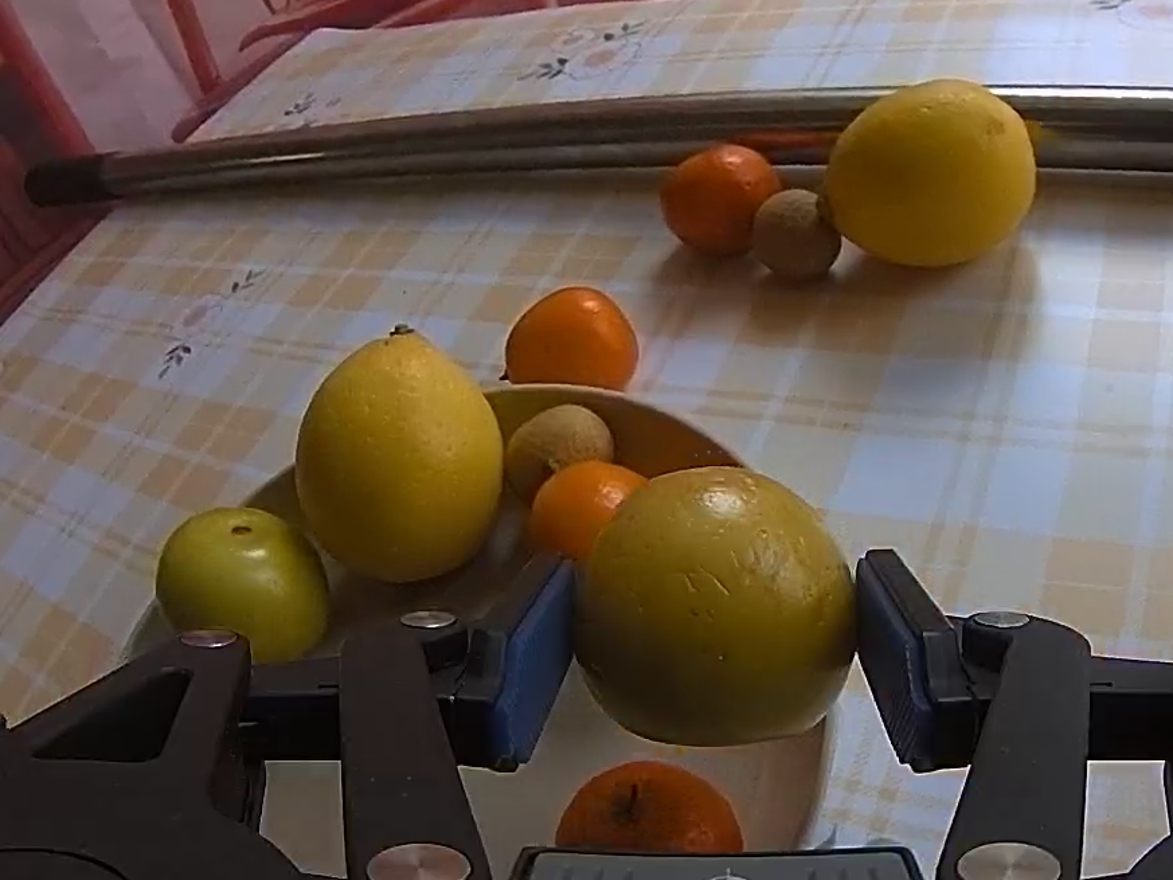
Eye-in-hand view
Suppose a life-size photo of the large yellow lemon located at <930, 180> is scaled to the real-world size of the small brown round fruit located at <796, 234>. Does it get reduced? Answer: yes
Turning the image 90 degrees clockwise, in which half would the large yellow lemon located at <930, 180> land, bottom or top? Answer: bottom
